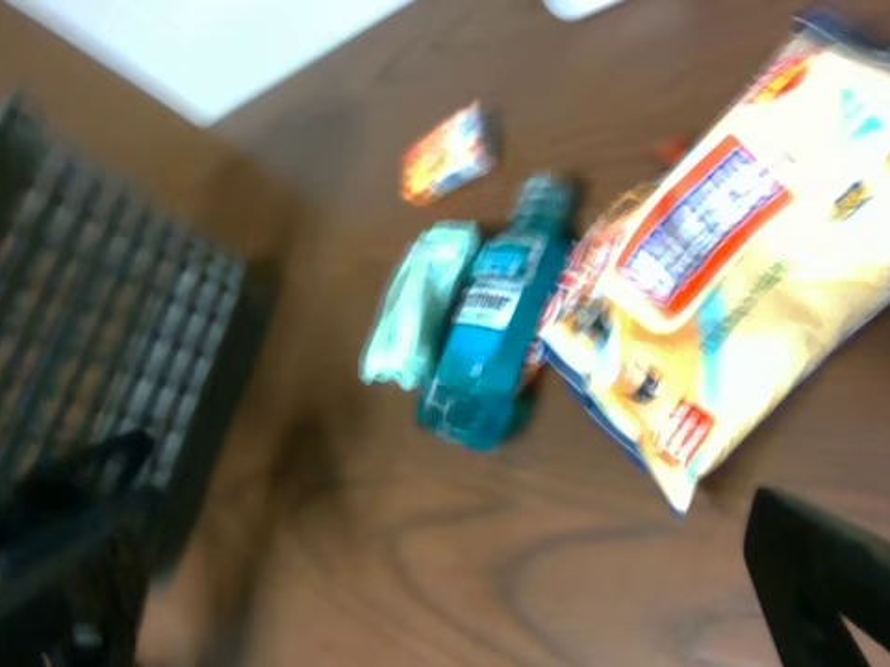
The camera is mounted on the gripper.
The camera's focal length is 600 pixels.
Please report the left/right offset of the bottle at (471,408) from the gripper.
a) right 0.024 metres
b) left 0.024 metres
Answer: a) right 0.024 metres
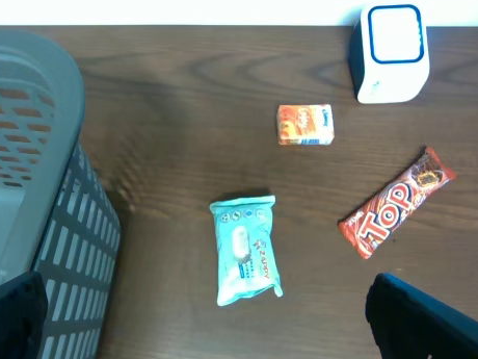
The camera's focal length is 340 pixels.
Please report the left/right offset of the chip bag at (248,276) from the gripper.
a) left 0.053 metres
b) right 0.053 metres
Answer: b) right 0.053 metres
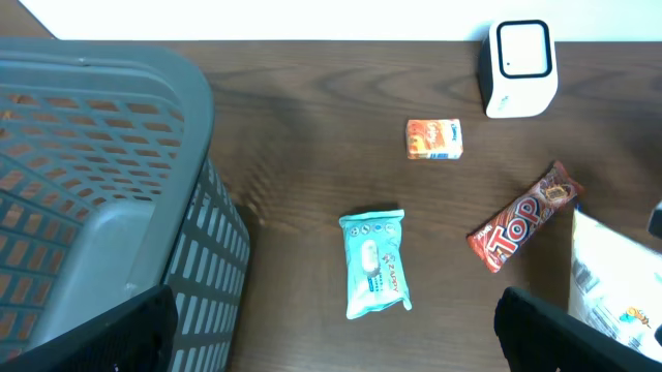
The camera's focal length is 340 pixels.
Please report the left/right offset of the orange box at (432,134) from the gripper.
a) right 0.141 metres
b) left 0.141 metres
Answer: a) right 0.141 metres
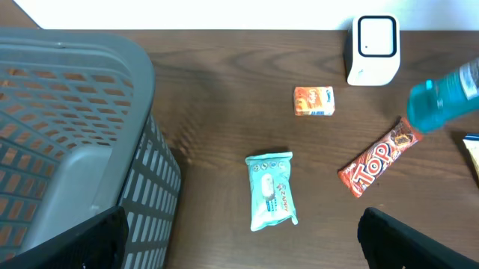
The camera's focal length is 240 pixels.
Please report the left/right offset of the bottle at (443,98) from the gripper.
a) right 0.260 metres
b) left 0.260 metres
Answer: a) right 0.260 metres
